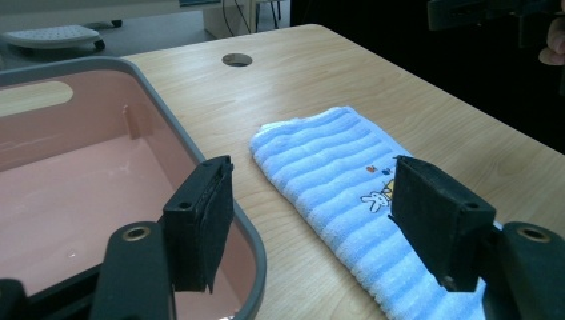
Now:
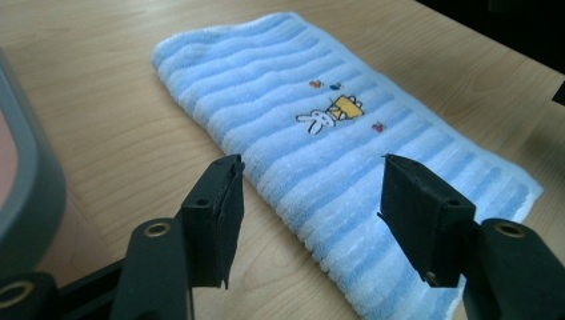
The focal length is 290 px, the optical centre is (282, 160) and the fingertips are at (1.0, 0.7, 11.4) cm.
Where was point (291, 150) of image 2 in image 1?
[360, 225]
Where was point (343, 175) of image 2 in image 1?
[399, 246]
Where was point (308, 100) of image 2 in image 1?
[368, 183]
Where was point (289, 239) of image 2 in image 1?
[361, 292]
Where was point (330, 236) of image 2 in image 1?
[394, 293]
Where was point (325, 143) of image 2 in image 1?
[384, 219]
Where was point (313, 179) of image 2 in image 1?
[379, 248]
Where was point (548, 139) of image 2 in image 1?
out of view
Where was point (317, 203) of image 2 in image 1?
[383, 267]
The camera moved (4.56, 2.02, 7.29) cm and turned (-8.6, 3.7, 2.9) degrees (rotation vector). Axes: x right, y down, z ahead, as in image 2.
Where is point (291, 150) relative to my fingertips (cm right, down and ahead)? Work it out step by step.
In image 1: (360, 225)
Lens distortion: small
Corrected for the turn = (360, 225) rotated by (8.6, -3.7, -2.9) degrees = (341, 176)
Parallax in x = 341 - 291 = 50 px
Pixels from centre = 341 - 282 = 59 px
Depth = (focal length × move right - pixels from centre × move ahead) / parallax = (290 × 4.56 - 59 × 7.29) / 50 = (1322.4 - 430.11) / 50 = 892.29 / 50 = 17.8 cm
Right of the camera = (x - centre x) × depth / focal length = (291 - 282) × 17.8 / 290 = 0.6 cm
Down from the camera = (y - centre y) × depth / focal length = (150 - 160) × 17.8 / 290 = -0.6 cm
Offset = (right, down, depth) - fingertips = (0.6, -0.6, 17.8) - (1.0, 0.7, 11.4) = (-0.4, -1.3, 6.4) cm
Would closing now pinch that exact spot? no
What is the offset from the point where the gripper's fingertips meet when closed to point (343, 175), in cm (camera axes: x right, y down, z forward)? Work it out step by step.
In image 1: (399, 246)
Lens distortion: small
Corrected for the turn = (399, 246) rotated by (8.6, -3.7, -2.9) degrees = (377, 194)
Parallax in x = 377 - 343 = 34 px
Pixels from centre = 377 - 282 = 95 px
Depth = (focal length × move right - pixels from centre × move ahead) / parallax = (290 × 4.56 - 95 × 7.29) / 34 = (1322.4 - 692.55) / 34 = 629.85 / 34 = 18.5 cm
Right of the camera = (x - centre x) × depth / focal length = (343 - 282) × 18.5 / 290 = 3.9 cm
Down from the camera = (y - centre y) × depth / focal length = (175 - 160) × 18.5 / 290 = 1.0 cm
Offset = (right, down, depth) - fingertips = (3.9, 1.0, 18.5) - (1.0, 0.7, 11.4) = (2.9, 0.3, 7.1) cm
Would closing now pinch that exact spot? no
